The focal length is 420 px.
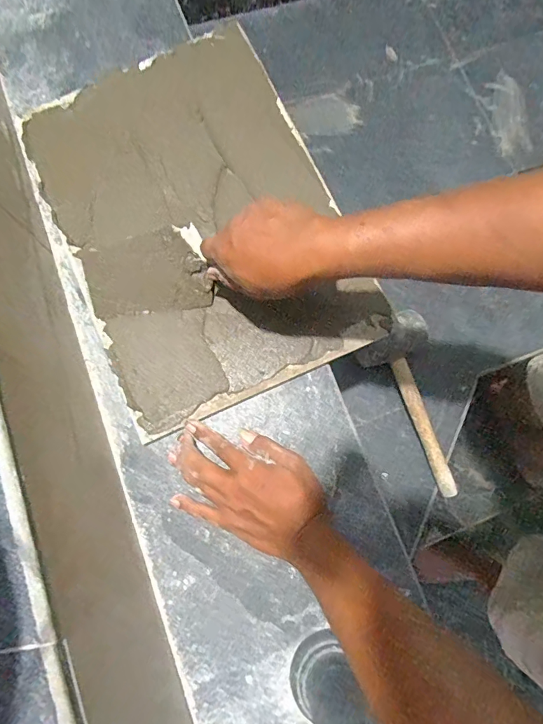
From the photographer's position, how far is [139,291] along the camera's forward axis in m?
0.49

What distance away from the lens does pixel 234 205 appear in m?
0.53

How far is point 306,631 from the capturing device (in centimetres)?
44.5

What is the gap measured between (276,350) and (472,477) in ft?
2.13

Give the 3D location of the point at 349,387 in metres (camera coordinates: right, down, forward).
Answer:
(0.132, 0.044, 0.716)

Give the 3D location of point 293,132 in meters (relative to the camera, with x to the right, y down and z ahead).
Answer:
(0.029, -0.304, 0.561)

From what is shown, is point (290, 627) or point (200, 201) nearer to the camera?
point (290, 627)

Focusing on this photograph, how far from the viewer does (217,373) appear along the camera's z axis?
487 mm

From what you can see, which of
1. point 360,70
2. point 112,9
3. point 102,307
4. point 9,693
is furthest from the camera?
point 360,70

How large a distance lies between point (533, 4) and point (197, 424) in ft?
3.77

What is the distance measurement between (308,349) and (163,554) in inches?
10.86

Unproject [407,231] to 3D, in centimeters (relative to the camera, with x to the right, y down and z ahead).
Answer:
(10.3, -9.9, 31.9)

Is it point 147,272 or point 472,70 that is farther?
point 472,70

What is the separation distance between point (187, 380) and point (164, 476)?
110 millimetres

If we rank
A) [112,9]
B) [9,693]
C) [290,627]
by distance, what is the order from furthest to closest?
[112,9]
[290,627]
[9,693]

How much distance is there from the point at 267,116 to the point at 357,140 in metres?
0.34

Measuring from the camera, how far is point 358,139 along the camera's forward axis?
83.5cm

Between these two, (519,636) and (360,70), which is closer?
(519,636)

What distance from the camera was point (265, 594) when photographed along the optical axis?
451 millimetres

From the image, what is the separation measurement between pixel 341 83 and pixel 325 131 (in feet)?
0.40

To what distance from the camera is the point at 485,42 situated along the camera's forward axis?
0.91 metres

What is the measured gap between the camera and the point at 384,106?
862 millimetres

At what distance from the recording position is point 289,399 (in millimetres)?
497
